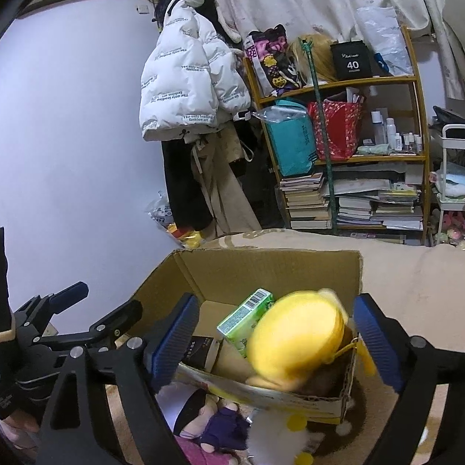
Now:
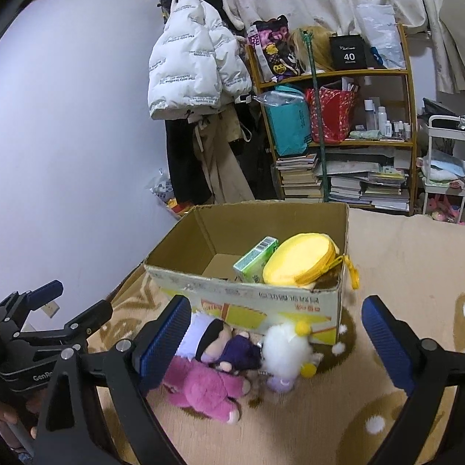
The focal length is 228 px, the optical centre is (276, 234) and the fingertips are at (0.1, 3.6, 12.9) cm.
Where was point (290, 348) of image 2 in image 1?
[281, 445]
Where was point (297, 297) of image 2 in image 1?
[286, 399]
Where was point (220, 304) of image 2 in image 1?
[198, 381]
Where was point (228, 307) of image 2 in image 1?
[207, 385]
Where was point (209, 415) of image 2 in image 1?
out of view
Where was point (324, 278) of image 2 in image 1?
[326, 369]
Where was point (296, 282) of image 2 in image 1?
[289, 374]
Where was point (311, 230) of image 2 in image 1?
[314, 286]
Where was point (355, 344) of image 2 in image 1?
[364, 424]
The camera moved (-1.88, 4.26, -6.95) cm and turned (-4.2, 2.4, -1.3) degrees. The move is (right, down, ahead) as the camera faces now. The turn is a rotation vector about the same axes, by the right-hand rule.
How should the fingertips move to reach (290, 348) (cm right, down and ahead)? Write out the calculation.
In image 1: (281, 445)
Lens distortion: too large to triangulate
Depth by eye ≈ 19.7 cm
Right of the camera ≈ 1.4 cm
Down from the camera ≈ 10.8 cm
Offset = (right, down, depth) - fingertips = (1.4, 10.8, 19.7) - (0.1, 3.6, 12.9) = (1.3, 7.2, 6.8) cm
Between the fingers? no
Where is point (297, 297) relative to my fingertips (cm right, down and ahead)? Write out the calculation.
In image 1: (286, 399)
Lens distortion: too large to triangulate
Depth by eye ≈ 19.6 cm
Right of the camera ≈ 1.8 cm
Down from the camera ≈ 5.6 cm
Offset = (right, down, depth) - fingertips = (1.8, 5.6, 19.6) - (0.1, 3.6, 12.9) = (1.7, 2.0, 6.7) cm
Between the fingers? no
